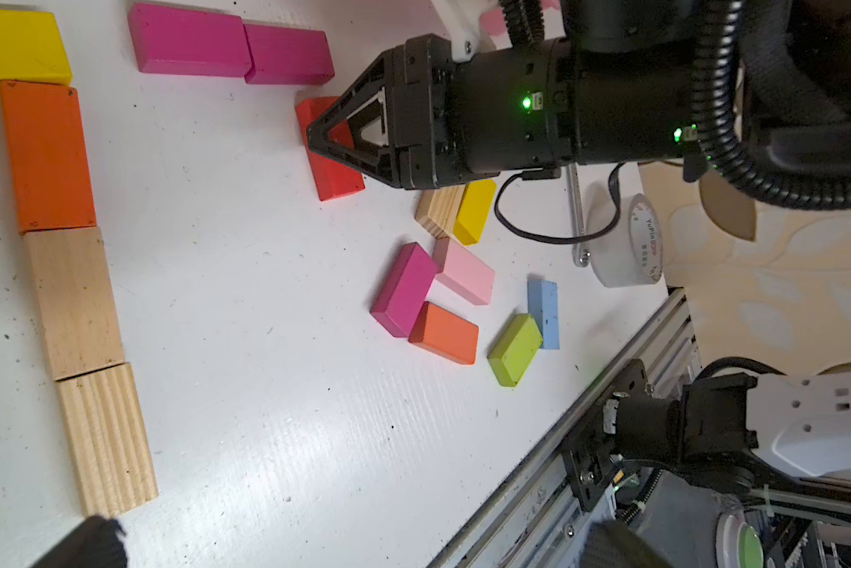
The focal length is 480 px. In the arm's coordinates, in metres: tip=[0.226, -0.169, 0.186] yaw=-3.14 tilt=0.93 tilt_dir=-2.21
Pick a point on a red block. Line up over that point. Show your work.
Red block: pixel (330, 179)
Spot straight below the gripper: (137, 456)
Error right in the picture ~ 0.101 m
Error up in the picture ~ 0.150 m
Picture right, in the arm's axes = (cos(yaw), sin(yaw)) = (cos(-3.14), sin(-3.14)) = (-1.000, -0.002)
Picture up, in the arm's axes = (-sin(yaw), cos(yaw)) = (0.002, -1.000)
Move = error right * picture right + error up * picture up = 0.101 * (-1.000, -0.002) + 0.150 * (0.002, -1.000) = (-0.101, -0.150) m
Target = tip + move = (0.226, -0.169) + (-0.101, -0.150) = (0.125, -0.319) m
Distance to move = sqrt((-0.101)**2 + (-0.150)**2) = 0.181 m
Lined up already (within 0.02 m)? 0.181 >= 0.02, so no
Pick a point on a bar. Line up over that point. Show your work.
Bar: pixel (228, 46)
Spot straight below the gripper: (137, 456)
Error right in the picture ~ 0.026 m
Error up in the picture ~ 0.202 m
Picture right, in the arm's axes = (cos(yaw), sin(yaw)) = (cos(-3.14), sin(-3.14)) = (-1.000, -0.002)
Picture up, in the arm's axes = (-sin(yaw), cos(yaw)) = (0.002, -1.000)
Move = error right * picture right + error up * picture up = 0.026 * (-1.000, -0.002) + 0.202 * (0.002, -1.000) = (-0.026, -0.202) m
Target = tip + move = (0.226, -0.169) + (-0.026, -0.202) = (0.200, -0.371) m
Distance to move = sqrt((-0.026)**2 + (-0.202)**2) = 0.204 m
Lined up already (within 0.02 m)? 0.204 >= 0.02, so no
